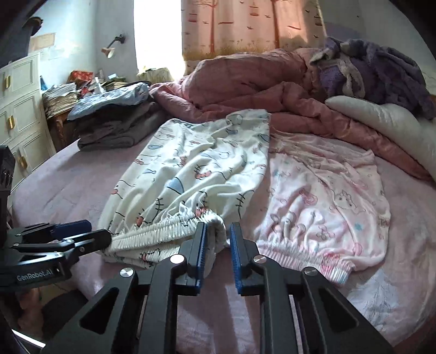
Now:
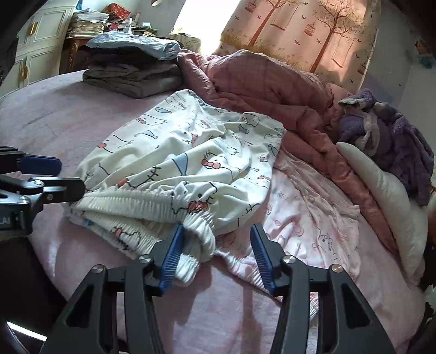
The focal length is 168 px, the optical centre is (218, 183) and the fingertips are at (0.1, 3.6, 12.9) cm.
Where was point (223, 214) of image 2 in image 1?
[221, 210]
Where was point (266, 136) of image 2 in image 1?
[254, 127]
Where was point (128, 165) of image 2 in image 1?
[136, 203]
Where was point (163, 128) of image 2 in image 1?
[158, 162]
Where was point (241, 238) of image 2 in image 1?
[247, 226]
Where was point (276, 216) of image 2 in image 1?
[280, 195]
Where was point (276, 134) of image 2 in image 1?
[262, 121]
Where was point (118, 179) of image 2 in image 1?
[133, 217]
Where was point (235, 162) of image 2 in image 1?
[227, 164]
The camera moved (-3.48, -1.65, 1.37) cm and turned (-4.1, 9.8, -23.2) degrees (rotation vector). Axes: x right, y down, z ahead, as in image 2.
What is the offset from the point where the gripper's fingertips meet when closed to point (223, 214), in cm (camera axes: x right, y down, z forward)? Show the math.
Same point in image 1: (221, 210)
Lens distortion: small
With the camera's turn undone = (221, 210) rotated by (4.1, -9.8, 23.2) degrees = (184, 192)
Parallax in x = 184 - 223 = -39 px
Pixels from centre = 184 - 218 = -34 px
Depth = (focal length * move right - pixels from centre * move ahead) / parallax = (168 * (-3.48) - (-34) * 1.37) / (-39) = (-584.64 - (-46.58)) / (-39) = -538.06 / (-39) = 13.8 cm
Right of the camera = (x - centre x) * depth / focal length = (223 - 218) * 13.8 / 168 = 0.4 cm
Down from the camera = (y - centre y) * depth / focal length = (214 - 183) * 13.8 / 168 = 2.5 cm
From the fingertips = (right, down, depth) - fingertips = (0.4, 2.5, 13.8) - (0.1, 3.6, 12.9) = (0.3, -1.1, 0.9) cm
Between the fingers? maybe
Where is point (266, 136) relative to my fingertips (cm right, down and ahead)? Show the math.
Same point in image 1: (254, 127)
Lens distortion: small
With the camera's turn undone = (254, 127) rotated by (4.1, -9.8, 23.2) degrees = (247, 129)
Parallax in x = 247 - 266 = -19 px
Pixels from centre = 247 - 218 = 29 px
Depth = (focal length * move right - pixels from centre * move ahead) / parallax = (168 * (-3.48) - 29 * 1.37) / (-19) = (-584.64 - 39.73) / (-19) = -624.37 / (-19) = 32.9 cm
Right of the camera ~ 10.1 cm
Down from the camera ~ -9.9 cm
From the fingertips = (right, down, depth) - fingertips = (10.1, -9.9, 32.9) - (0.1, 3.6, 12.9) = (10.0, -13.5, 20.0) cm
Between the fingers? no
